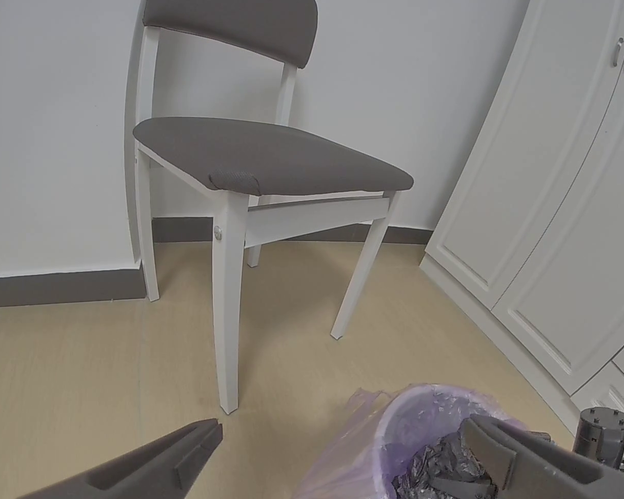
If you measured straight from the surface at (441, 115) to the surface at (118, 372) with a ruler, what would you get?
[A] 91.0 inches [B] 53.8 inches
B
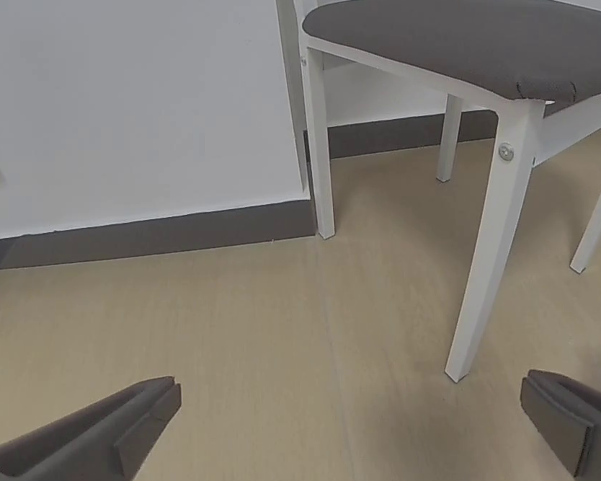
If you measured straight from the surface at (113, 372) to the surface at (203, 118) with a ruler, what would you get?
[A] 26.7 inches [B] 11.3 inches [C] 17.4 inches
C
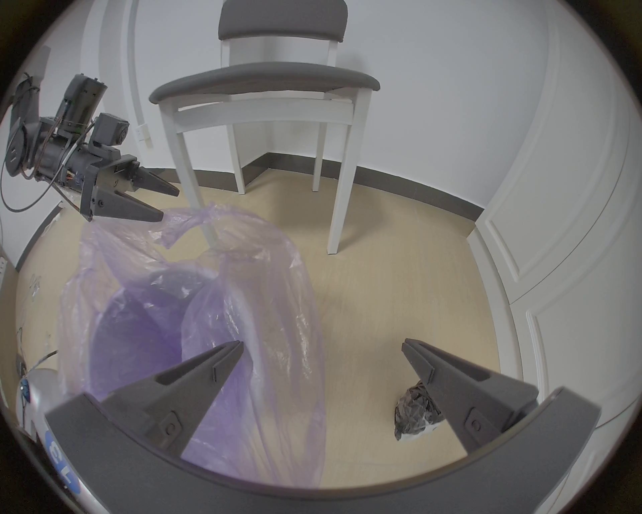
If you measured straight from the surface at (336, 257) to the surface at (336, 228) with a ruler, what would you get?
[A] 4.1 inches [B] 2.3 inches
A
